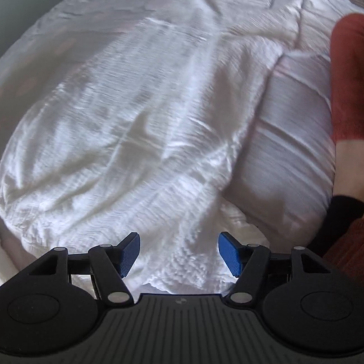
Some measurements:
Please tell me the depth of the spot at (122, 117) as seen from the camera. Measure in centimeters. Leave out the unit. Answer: 28.8
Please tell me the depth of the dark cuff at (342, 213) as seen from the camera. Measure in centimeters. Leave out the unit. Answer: 18.7
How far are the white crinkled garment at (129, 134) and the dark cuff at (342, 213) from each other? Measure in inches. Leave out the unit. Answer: 11.3
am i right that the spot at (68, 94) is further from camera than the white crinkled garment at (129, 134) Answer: Yes.
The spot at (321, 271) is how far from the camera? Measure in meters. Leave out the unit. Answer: 0.071
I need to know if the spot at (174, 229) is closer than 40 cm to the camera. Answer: Yes.
